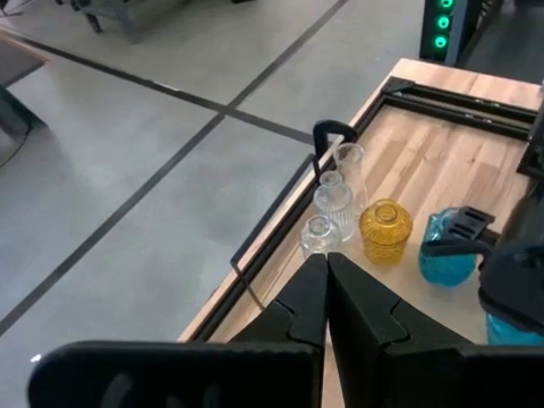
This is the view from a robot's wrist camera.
The amber vase near (385, 230) measures 7 centimeters across.
